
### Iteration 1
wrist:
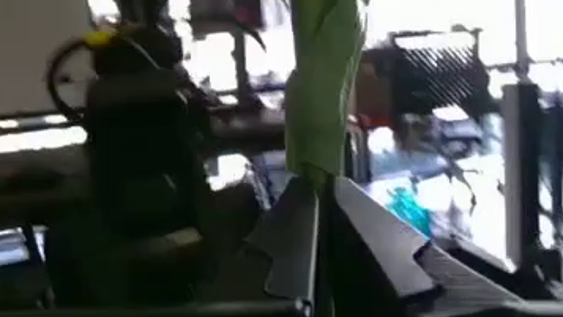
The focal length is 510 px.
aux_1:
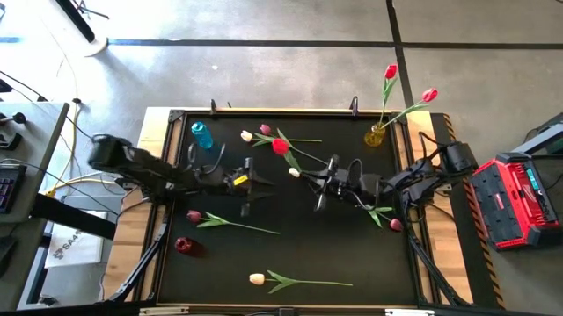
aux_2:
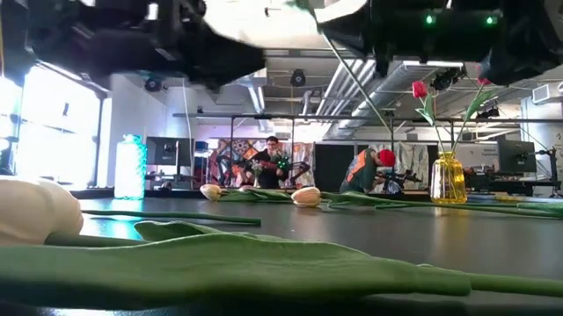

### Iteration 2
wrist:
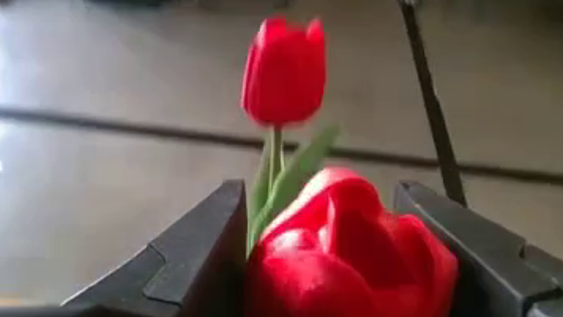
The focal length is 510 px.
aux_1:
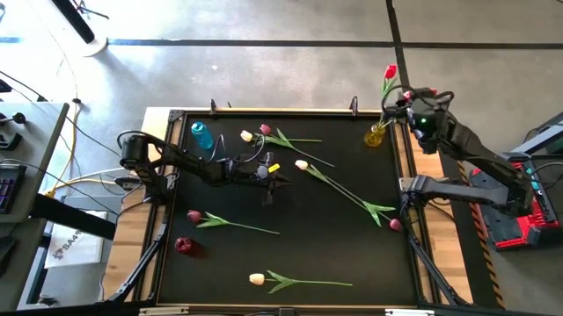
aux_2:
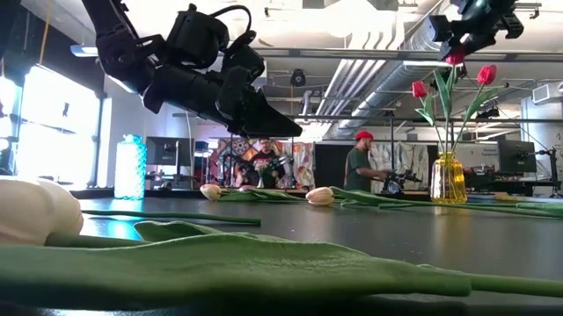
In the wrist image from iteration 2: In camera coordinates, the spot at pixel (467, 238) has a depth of 79mm.
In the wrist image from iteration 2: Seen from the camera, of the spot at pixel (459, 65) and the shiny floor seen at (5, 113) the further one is the spot at pixel (459, 65).
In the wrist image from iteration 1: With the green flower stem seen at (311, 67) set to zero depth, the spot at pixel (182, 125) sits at 142mm.
